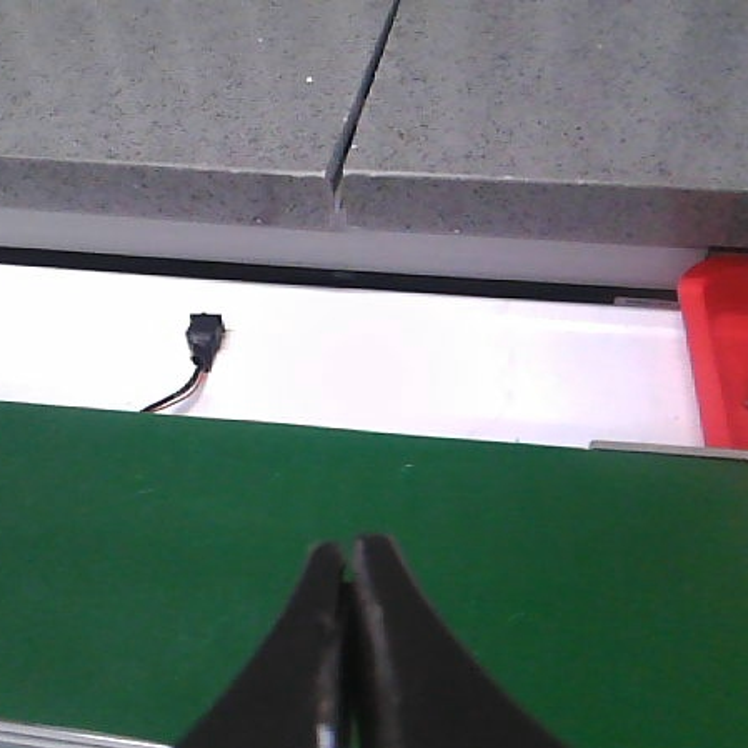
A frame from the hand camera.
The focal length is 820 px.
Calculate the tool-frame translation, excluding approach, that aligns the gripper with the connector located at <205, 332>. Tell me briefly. Move 9.1 centimetres left and 7.9 centimetres down.
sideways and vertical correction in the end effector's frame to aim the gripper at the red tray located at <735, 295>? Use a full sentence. It's 22.7 centimetres right and 5.4 centimetres down in the gripper's frame.
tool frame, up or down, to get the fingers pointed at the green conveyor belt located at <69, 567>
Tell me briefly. Move the gripper down.
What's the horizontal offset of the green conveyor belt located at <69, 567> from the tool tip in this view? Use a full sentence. Compared with the fingertips, the green conveyor belt located at <69, 567> sits off to the side by 11.7 centimetres left.
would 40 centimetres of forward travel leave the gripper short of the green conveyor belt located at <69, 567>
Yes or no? no
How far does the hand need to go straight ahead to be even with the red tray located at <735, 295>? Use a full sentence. The forward distance from the fingertips along the tool axis to the red tray located at <735, 295> is 38.1 centimetres.
